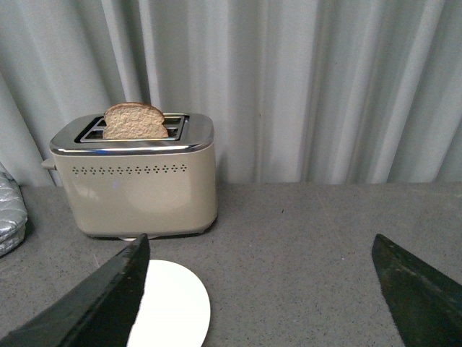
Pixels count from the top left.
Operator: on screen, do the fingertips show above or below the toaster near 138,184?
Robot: below
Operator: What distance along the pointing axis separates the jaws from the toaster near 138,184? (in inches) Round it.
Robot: 12 inches
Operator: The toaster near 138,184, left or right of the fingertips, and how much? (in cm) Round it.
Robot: 15 centimetres left
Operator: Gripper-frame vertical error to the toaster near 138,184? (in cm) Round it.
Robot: 16 centimetres down
